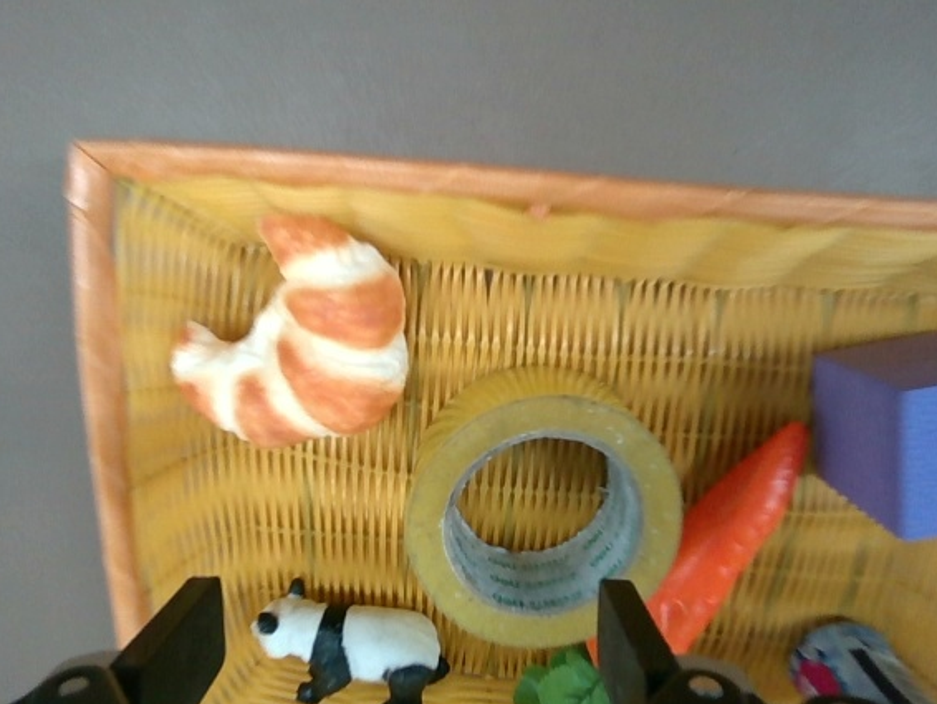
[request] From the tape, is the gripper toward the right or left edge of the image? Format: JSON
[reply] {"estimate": "left"}
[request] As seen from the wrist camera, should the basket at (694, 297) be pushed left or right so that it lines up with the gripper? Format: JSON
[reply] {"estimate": "left"}
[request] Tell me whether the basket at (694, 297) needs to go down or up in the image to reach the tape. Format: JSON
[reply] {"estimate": "down"}
